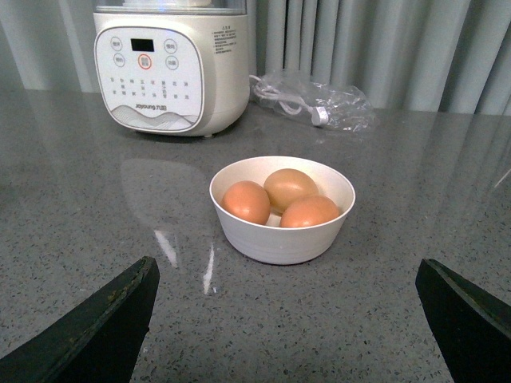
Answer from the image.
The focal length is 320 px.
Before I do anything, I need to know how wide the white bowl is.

10.4cm

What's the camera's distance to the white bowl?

22.7cm

